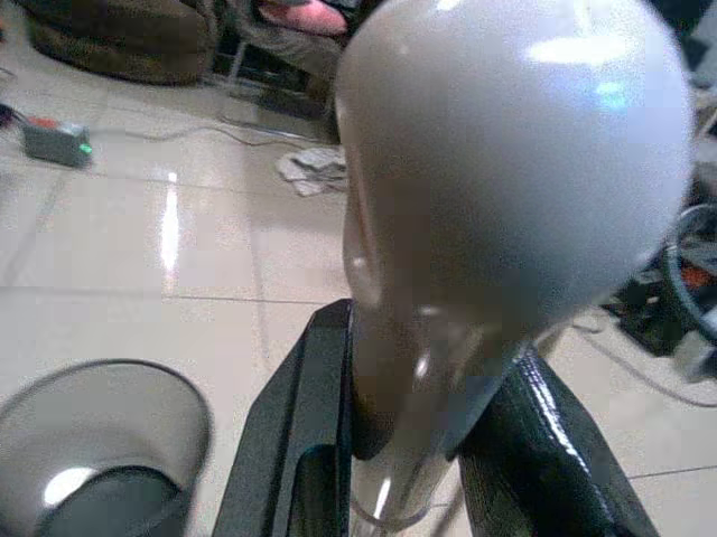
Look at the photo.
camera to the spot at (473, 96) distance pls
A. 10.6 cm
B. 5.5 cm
B. 5.5 cm
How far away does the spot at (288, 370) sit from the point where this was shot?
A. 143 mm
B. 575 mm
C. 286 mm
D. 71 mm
D. 71 mm
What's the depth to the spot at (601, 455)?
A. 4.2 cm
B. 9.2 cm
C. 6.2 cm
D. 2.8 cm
C. 6.2 cm
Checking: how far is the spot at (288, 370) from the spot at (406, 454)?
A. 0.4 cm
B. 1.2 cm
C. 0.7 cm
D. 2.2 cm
D. 2.2 cm
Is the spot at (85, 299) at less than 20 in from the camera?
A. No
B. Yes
A. No
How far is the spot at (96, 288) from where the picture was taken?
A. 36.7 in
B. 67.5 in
A. 36.7 in
